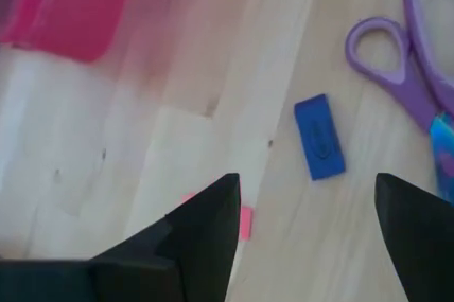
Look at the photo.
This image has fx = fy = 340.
> Moving sideways at a steady speed, the scissors would exit the picture slowest by heading which way, left or right?
(1) right (2) left
2
> If the arm picks up objects in order from the right of the image to the left, which does it grab first, the scissors or the blue eraser at column 316, row 130?
(1) the scissors (2) the blue eraser
1
> Taking x to grow rightward, would the offset dx = x_object - x_centre for the blue eraser at column 316, row 130 be positive or negative?
(1) positive (2) negative
1
